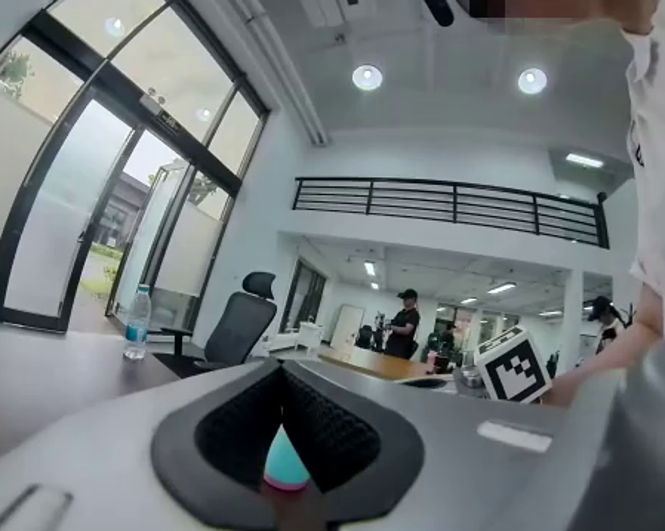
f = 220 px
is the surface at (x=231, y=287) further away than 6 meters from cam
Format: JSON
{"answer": false}

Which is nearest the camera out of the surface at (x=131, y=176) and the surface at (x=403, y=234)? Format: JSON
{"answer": "surface at (x=131, y=176)"}

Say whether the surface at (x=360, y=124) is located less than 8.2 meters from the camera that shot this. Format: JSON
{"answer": true}

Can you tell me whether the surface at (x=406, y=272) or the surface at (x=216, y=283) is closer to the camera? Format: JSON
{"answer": "surface at (x=216, y=283)"}

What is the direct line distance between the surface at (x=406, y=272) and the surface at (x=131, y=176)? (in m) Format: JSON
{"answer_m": 5.95}

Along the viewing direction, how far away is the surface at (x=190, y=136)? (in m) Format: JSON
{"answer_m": 2.20}

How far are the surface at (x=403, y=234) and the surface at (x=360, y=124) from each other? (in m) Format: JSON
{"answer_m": 2.87}

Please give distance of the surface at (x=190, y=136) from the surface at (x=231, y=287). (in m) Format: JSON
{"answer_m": 2.28}

